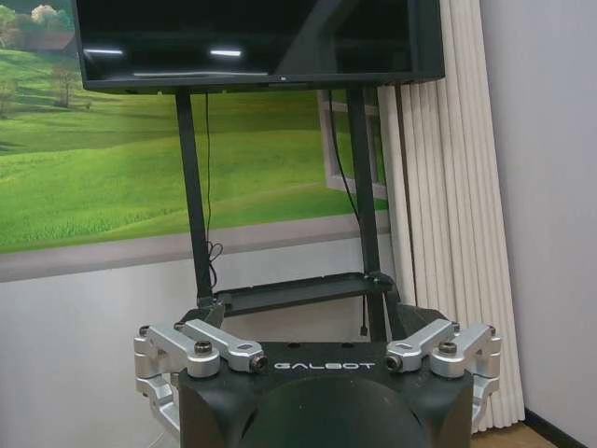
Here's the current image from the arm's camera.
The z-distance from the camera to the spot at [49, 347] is 109.6 centimeters.
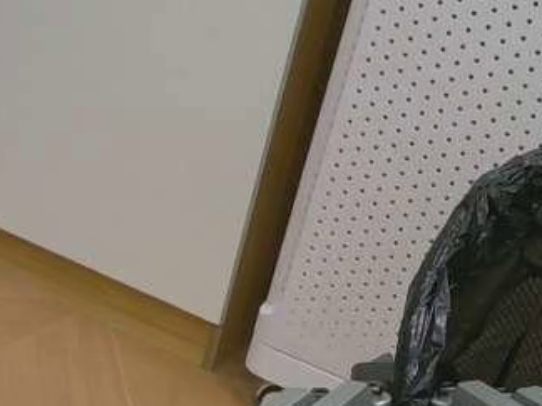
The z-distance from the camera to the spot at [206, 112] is 77.7 centimeters.
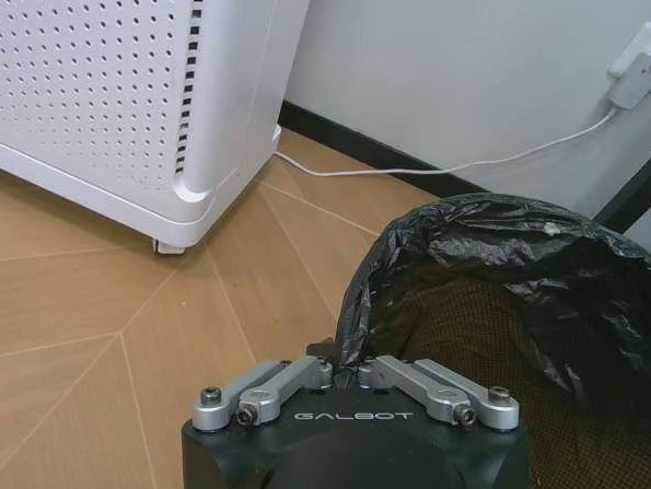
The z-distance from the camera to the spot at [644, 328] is 23.5 centimeters.
